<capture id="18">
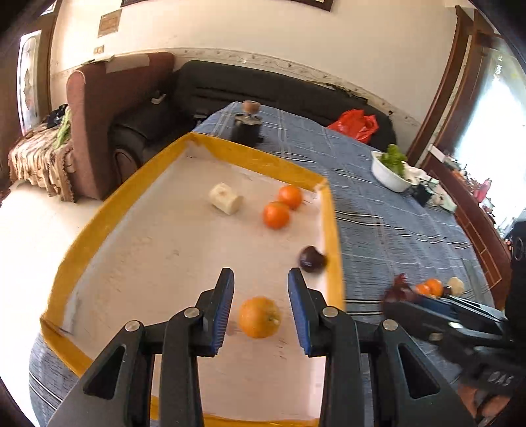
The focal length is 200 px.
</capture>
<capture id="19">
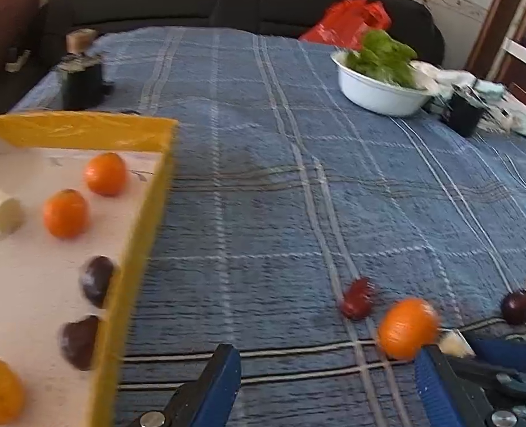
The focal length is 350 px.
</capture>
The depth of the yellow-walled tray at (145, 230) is 0.203 m.
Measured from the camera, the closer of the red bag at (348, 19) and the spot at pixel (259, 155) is the spot at pixel (259, 155).
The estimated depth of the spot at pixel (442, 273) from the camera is 0.231 m.
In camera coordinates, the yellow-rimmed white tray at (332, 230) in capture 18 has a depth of 0.227 m.
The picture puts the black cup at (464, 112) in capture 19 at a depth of 0.417 m.
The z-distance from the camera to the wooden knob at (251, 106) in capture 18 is 0.358 m.
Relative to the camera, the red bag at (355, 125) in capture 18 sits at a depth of 0.991 m.
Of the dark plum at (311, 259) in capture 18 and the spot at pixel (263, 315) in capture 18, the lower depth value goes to the spot at pixel (263, 315) in capture 18.
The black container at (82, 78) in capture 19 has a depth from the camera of 0.346 m.
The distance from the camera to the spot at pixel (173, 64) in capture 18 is 1.190 m.
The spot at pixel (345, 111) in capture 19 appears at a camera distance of 0.412 m.
